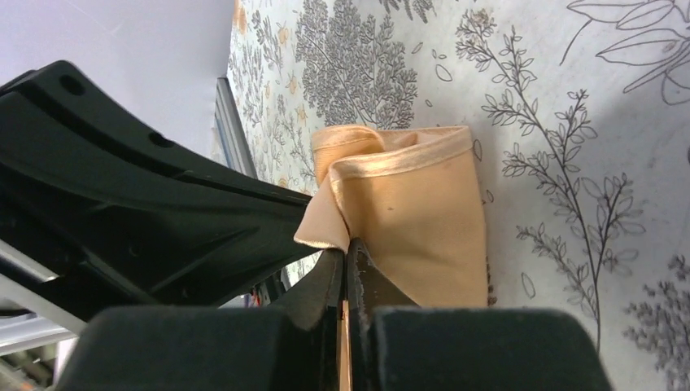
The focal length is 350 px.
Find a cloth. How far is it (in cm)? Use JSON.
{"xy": [415, 220], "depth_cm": 12.9}
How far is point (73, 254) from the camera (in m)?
0.12
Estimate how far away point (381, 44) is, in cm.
17.8
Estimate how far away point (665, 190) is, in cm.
8.5
